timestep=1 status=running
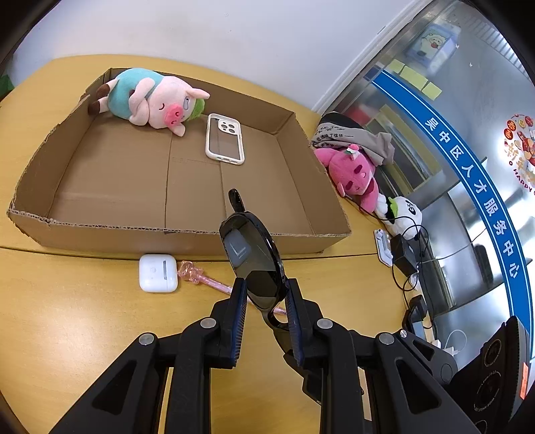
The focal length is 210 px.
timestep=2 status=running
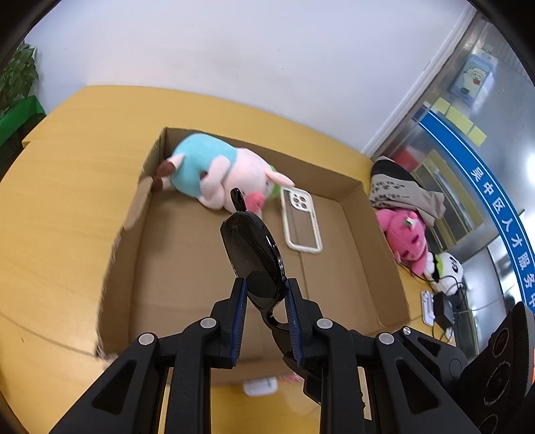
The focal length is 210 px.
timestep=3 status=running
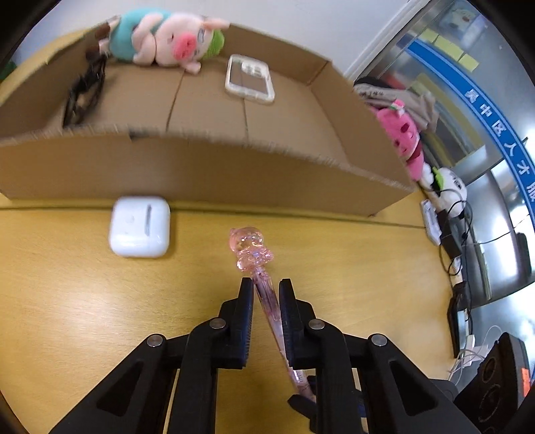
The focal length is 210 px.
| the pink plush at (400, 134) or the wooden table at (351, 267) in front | wooden table |
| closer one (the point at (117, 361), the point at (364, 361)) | point at (364, 361) |
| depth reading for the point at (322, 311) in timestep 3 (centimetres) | 17.0 |
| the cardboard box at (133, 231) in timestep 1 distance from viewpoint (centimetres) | 14.1 |
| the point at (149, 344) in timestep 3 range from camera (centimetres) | 6.1 |
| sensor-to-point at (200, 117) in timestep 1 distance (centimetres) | 39.0 |
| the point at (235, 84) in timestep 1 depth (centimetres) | 62.9 |
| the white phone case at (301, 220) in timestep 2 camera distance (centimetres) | 40.6 |
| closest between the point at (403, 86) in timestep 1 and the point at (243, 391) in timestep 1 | point at (243, 391) in timestep 1 |
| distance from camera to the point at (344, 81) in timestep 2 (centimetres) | 61.0 |
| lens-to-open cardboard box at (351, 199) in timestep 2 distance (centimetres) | 47.8 |
